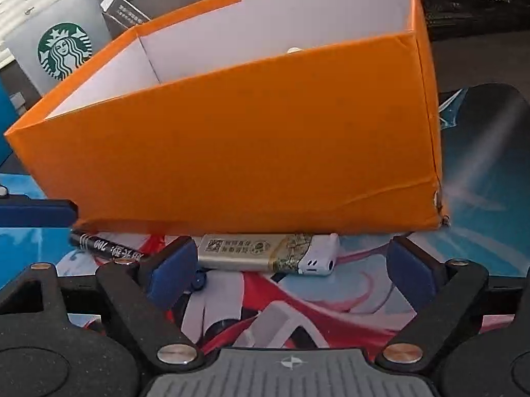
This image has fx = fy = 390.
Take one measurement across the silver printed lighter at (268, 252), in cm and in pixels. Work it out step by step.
Real span ≈ 2.2 cm
Opposite edges: (268, 234), (269, 274)
Apparent span = √((269 - 268)² + (274 - 234)²) = 40 px
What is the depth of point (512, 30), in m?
0.327
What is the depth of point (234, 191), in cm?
19.1
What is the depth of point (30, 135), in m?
0.219
